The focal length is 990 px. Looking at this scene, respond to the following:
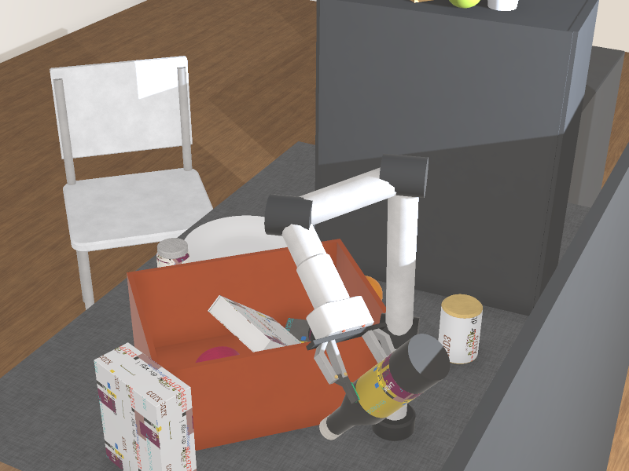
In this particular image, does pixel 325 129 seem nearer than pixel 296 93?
Yes

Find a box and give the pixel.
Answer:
[144, 413]

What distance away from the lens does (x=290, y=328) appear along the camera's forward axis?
6.033 ft

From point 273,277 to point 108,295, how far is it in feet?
1.221

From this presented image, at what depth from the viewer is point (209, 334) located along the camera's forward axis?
6.103ft

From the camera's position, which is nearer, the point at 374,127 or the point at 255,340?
the point at 255,340

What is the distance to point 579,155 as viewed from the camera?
10.935 feet

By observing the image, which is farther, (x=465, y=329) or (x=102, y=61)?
(x=102, y=61)

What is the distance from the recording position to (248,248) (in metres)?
2.143

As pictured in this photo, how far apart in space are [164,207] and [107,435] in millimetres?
1568

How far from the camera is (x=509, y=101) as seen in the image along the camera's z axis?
1.745 m

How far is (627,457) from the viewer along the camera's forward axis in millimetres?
2783

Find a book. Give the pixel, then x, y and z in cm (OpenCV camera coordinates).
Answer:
(251,326), at (-10.4, 14.9, 162.0)

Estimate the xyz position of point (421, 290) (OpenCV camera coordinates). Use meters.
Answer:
(0.217, 0.111, 2.012)

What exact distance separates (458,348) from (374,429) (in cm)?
24.8

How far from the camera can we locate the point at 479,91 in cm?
175.9

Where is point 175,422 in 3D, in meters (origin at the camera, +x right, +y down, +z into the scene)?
(-0.202, 0.273, 1.441)

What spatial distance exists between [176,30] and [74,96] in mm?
2952

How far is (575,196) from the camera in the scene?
345.9 cm
